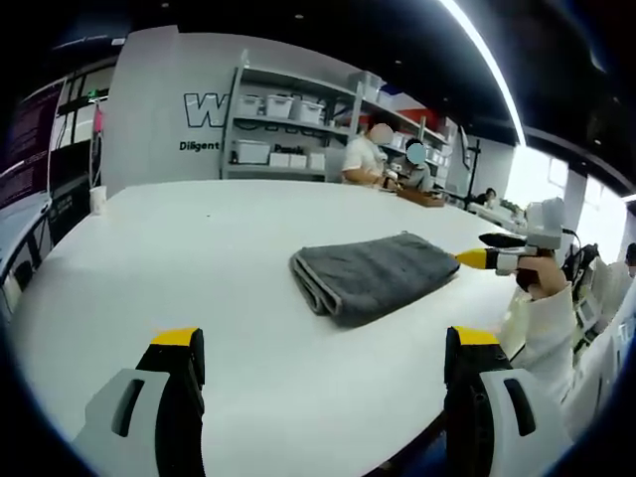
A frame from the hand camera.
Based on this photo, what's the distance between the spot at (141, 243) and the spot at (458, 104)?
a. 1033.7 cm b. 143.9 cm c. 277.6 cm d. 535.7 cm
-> d.
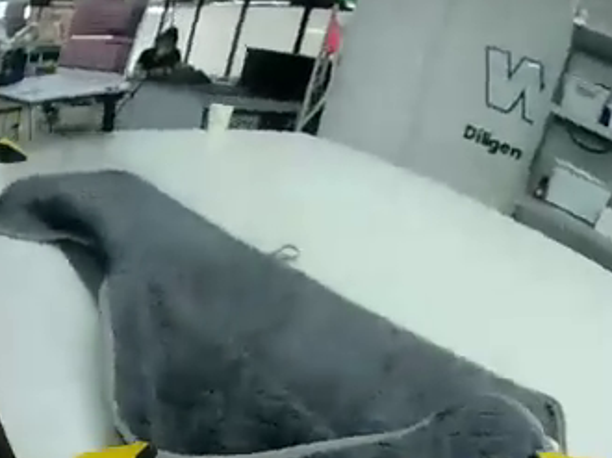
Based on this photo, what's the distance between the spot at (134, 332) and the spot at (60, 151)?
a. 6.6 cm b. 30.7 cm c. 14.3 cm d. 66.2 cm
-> d.
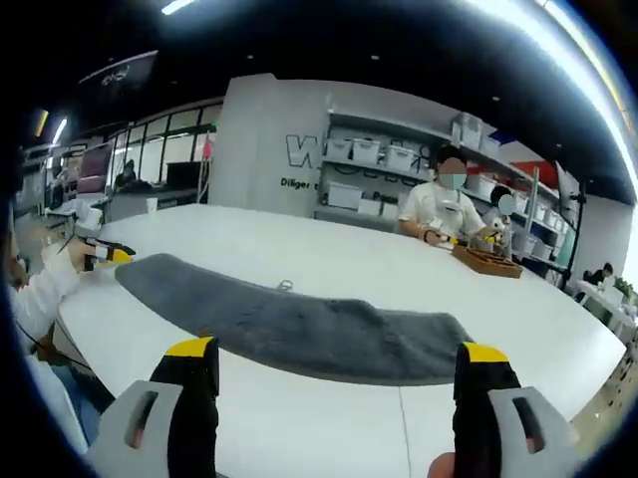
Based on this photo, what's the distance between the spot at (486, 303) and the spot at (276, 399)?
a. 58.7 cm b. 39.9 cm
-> a.
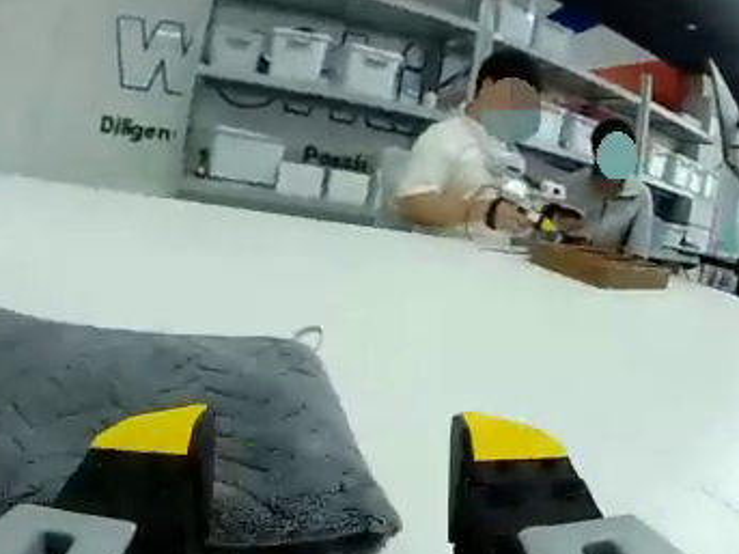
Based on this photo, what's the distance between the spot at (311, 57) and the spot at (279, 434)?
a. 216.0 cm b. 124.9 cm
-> a.
